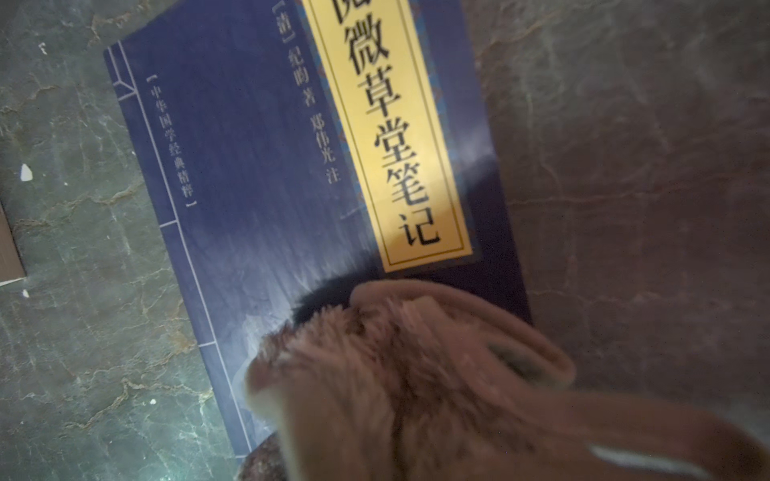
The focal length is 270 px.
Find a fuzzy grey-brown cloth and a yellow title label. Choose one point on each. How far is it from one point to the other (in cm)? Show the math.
Fuzzy grey-brown cloth: at (415, 386), depth ~ 7.0 cm
Yellow title label: at (365, 32), depth ~ 8.1 cm
Difference across the image ~ 9.4 cm
Depth difference = 8.1 - 7.0 = 1.1 cm
Distance = sqrt(difference across the image**2 + depth difference**2) = sqrt(9.4**2 + 1.1**2) = 9.5 cm
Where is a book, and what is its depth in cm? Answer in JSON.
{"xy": [306, 116], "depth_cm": 9.1}
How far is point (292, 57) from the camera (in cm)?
9.0
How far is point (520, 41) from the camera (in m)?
0.085
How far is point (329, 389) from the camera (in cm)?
6.8
